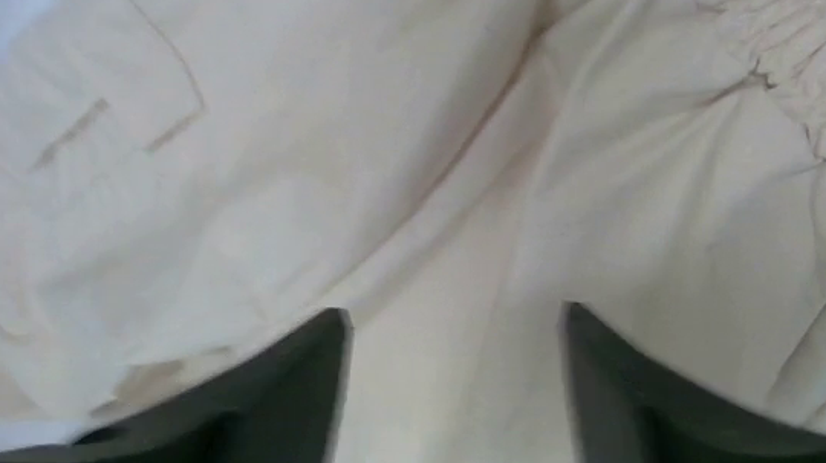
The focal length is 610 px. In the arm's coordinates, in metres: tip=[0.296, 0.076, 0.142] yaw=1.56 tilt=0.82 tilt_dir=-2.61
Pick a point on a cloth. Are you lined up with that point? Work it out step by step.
Cloth: pixel (447, 104)
Spot straight below the gripper: (602, 237)
Offset right in the picture ≈ -0.071 m
Offset up in the picture ≈ 0.055 m
Picture right, in the arm's axes = (cos(yaw), sin(yaw)) = (cos(1.56), sin(1.56)) = (0.011, 1.000)
Picture up, in the arm's axes = (-sin(yaw), cos(yaw)) = (-1.000, 0.011)
Move = offset right × picture right + offset up × picture up = -0.071 × (0.011, 1.000) + 0.055 × (-1.000, 0.011) = (-0.056, -0.070) m
New position = tip + move = (0.296, 0.076) + (-0.056, -0.070) = (0.240, 0.006) m
Length of the move = √((-0.056)² + (-0.070)²) = 0.090 m
Lined up (within 0.02 m)? 0.090 ≥ 0.02, so no
